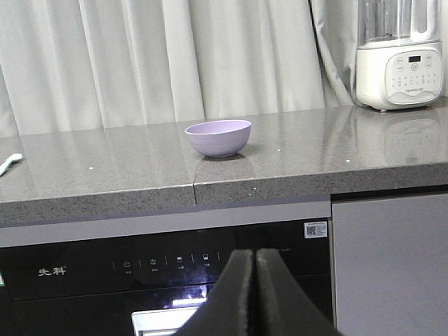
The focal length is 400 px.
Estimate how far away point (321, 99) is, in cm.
124.4
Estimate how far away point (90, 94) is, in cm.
125.3
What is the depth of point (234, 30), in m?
1.192
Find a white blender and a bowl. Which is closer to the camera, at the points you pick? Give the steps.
White blender: pixel (398, 71), depth ≈ 100.6 cm
Bowl: pixel (221, 138), depth ≈ 74.3 cm
Comparison: 74.3 < 100.6
Closer to the camera: bowl
